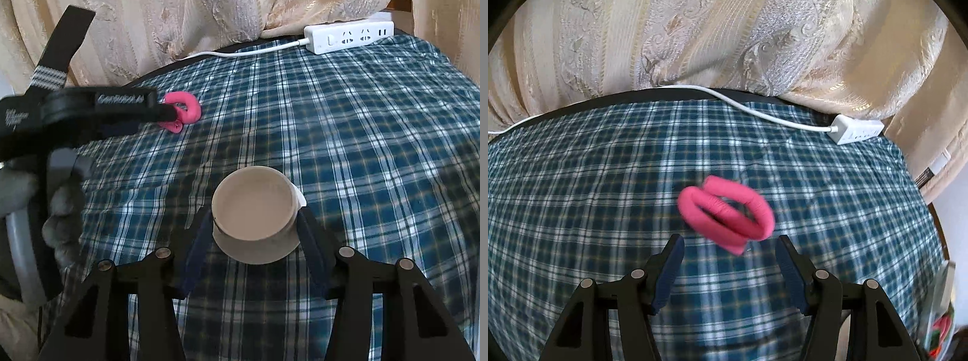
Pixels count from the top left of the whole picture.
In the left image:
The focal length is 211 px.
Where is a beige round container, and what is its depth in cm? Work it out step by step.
Pixel: (255, 210)
Edge pixels: (249, 264), (265, 166)
Size in the image = sqrt((265 - 249)^2 + (264 - 166)^2) = 99 px
Real size: about 5.9 cm
Distance from the camera = focal length * real size / size in the image = 211 * 5.9 / 99 = 12.6 cm
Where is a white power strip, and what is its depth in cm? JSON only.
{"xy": [349, 36], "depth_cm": 28.5}
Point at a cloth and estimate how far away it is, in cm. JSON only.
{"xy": [357, 139], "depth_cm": 16.6}
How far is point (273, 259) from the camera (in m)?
0.110
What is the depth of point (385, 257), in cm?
10.1
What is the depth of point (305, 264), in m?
0.113
